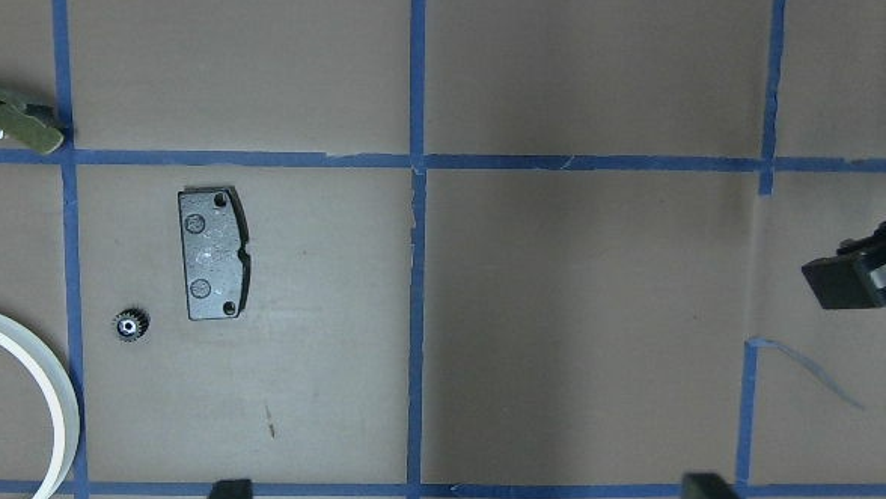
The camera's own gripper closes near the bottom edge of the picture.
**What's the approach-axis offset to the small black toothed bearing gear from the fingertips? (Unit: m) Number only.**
0.321

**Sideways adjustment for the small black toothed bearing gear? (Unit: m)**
left by 0.208

